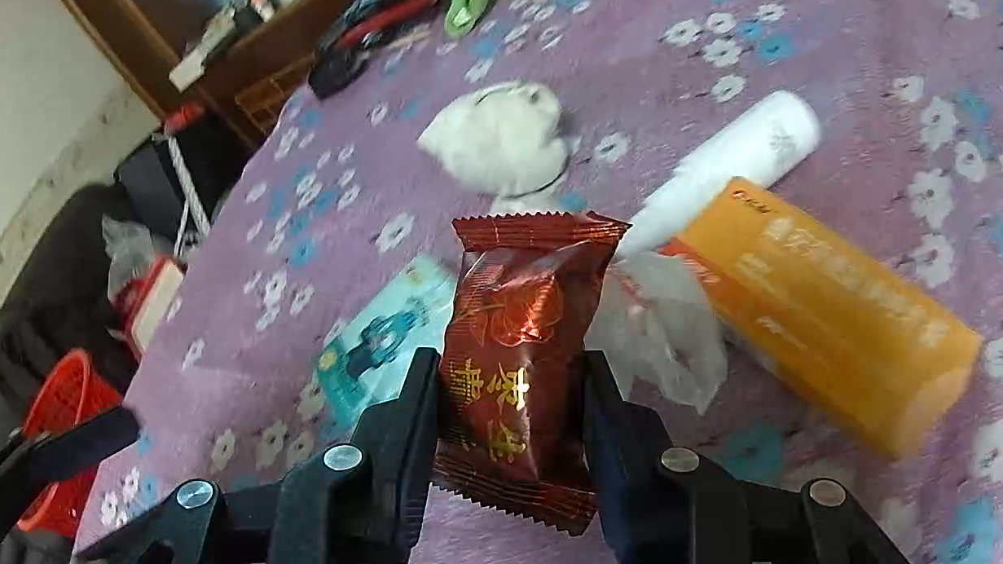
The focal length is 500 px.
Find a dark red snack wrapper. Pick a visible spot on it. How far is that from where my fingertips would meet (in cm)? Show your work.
Where the fingertips would meet: at (509, 370), depth ≈ 12.9 cm
Dark red snack wrapper: at (523, 364), depth ≈ 9.9 cm
Forward = object depth - fingertip depth = 9.9 - 12.9 = -3.0 cm
Right of the fingertips ≈ 0.3 cm
Down from the fingertips ≈ -1.0 cm
Total distance = √(forward² + right² + down²) = √((-3.0)² + 0.3² + (-1.0)²) = 3.2 cm
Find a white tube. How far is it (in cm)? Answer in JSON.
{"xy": [743, 152], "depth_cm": 17.5}
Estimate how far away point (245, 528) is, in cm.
6.2
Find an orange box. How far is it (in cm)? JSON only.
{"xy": [833, 315], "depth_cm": 11.5}
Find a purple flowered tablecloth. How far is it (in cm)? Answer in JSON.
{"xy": [882, 63], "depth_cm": 18.9}
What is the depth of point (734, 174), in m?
0.173
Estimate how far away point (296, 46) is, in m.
0.927
